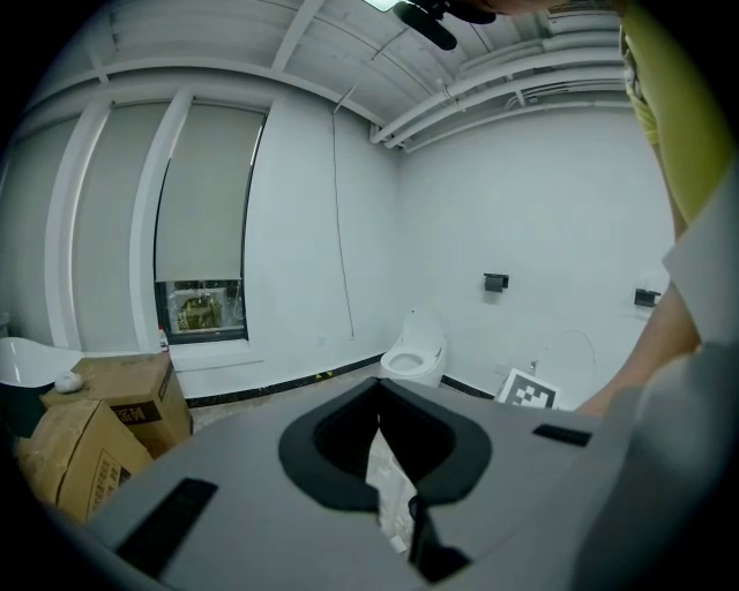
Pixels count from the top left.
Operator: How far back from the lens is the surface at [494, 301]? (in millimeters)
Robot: 1226 millimeters
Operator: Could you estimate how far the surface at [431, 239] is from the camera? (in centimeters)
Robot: 163.0 centimeters
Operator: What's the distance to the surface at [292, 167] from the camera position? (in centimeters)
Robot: 115.1 centimeters
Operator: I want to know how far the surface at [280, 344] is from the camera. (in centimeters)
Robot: 126.4 centimeters
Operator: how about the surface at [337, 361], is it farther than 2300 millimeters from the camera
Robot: no
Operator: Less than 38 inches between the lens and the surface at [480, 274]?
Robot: no
